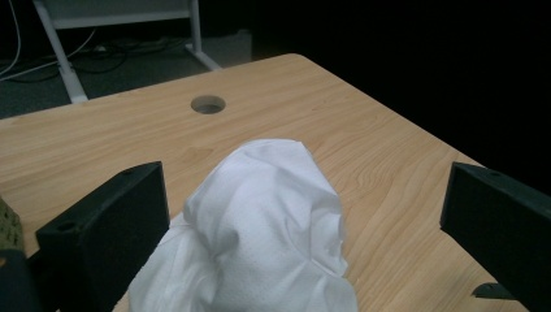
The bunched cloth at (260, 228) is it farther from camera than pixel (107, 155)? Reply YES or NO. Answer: NO
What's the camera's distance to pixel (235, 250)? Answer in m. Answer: 0.160
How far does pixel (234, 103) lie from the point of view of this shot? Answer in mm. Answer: 428
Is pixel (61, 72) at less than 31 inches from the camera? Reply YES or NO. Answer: NO
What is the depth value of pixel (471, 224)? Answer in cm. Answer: 8.1
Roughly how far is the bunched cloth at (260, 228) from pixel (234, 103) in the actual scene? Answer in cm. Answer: 29.6
